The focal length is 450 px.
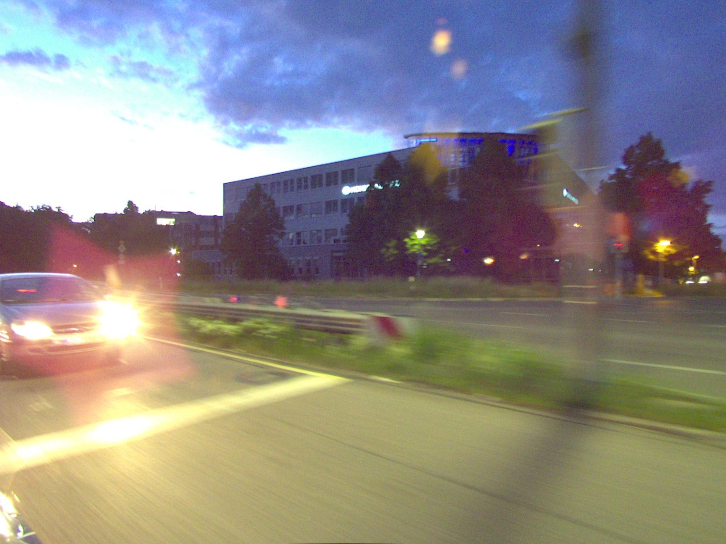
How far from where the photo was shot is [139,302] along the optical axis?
42.1 ft

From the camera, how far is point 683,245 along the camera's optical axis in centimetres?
3633

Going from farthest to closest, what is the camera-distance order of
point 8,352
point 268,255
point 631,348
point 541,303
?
point 268,255 > point 541,303 > point 631,348 > point 8,352

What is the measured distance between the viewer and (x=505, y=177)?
3471 centimetres

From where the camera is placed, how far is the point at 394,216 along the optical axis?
1388 inches

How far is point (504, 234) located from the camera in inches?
1296

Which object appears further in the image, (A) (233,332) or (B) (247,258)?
(B) (247,258)

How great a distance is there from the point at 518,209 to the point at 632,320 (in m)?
22.8

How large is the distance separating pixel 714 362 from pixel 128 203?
77.0 meters

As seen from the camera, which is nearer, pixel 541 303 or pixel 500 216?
pixel 541 303

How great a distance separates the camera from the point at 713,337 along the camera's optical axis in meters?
10.2

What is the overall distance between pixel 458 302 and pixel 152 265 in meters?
47.0

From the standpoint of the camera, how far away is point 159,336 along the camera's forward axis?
34.5ft

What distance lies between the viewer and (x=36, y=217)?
202ft

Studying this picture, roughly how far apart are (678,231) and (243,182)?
54.8 metres

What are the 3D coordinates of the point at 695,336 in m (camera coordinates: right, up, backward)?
(7.43, -1.40, -10.39)

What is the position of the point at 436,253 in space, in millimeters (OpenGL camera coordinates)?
(5387, 1359, -33476)

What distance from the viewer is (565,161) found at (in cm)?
545

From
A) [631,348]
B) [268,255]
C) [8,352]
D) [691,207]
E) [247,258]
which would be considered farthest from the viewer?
[268,255]

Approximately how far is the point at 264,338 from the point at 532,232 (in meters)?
32.5

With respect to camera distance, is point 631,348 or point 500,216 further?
point 500,216

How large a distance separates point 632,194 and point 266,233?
106 feet

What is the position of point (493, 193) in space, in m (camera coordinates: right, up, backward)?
(10.32, 6.05, -36.13)
